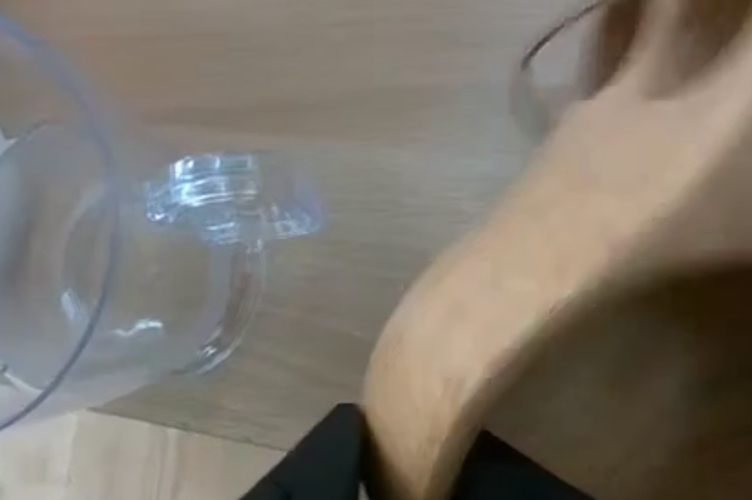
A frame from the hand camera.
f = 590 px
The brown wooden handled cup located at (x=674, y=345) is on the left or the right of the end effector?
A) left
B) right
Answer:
B)
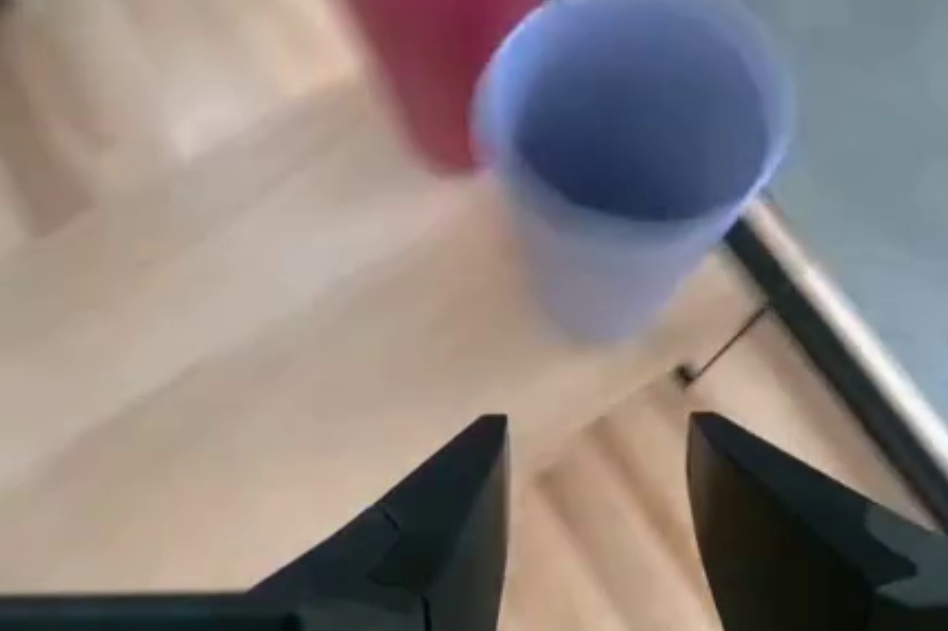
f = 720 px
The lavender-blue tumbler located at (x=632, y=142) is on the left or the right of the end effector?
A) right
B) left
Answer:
A)
